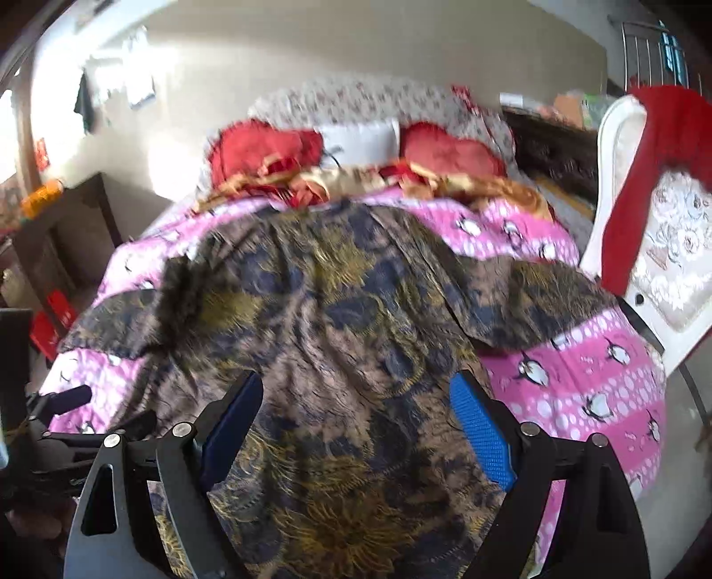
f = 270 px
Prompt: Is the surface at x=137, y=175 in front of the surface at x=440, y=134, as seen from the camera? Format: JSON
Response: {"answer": false}

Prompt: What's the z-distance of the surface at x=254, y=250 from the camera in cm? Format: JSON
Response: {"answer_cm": 39.5}

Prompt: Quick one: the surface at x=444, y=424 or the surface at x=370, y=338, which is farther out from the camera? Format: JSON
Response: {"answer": "surface at x=370, y=338"}

